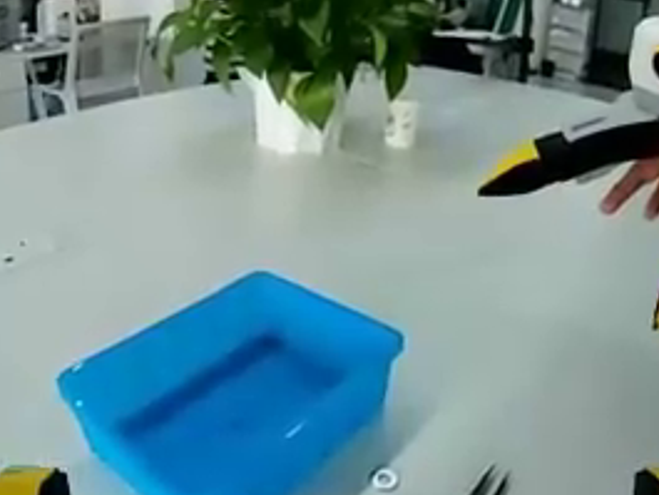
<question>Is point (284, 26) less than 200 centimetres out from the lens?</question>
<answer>yes</answer>
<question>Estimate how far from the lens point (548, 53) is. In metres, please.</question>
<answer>5.519 metres from the camera.</answer>
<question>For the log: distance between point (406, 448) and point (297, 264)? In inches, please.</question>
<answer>I get 9.1 inches.</answer>
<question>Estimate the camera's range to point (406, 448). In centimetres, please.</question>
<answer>29.0 centimetres from the camera.</answer>
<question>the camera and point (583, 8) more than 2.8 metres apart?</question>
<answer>yes</answer>
